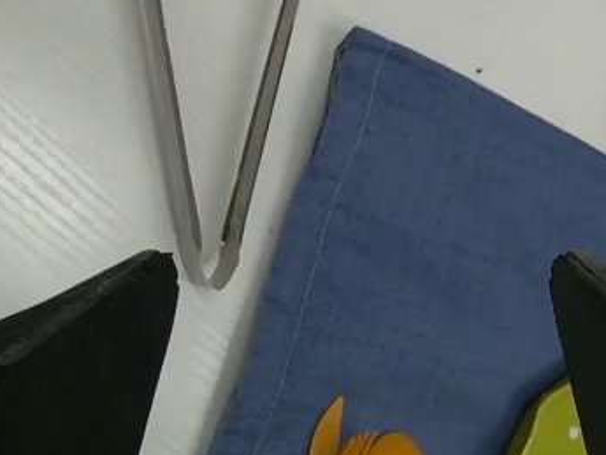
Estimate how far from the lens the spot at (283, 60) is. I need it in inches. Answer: The spot at (283, 60) is at a depth of 13.3 in.
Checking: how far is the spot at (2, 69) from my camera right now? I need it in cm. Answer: The spot at (2, 69) is at a depth of 29.0 cm.
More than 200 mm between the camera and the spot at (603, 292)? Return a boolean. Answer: False
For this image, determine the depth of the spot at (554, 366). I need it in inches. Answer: The spot at (554, 366) appears at a camera distance of 15.5 in.
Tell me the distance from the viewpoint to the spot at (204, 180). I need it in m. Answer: The camera is separated from the spot at (204, 180) by 0.322 m.
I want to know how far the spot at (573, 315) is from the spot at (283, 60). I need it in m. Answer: The straight-line distance between the spot at (573, 315) and the spot at (283, 60) is 0.236 m.
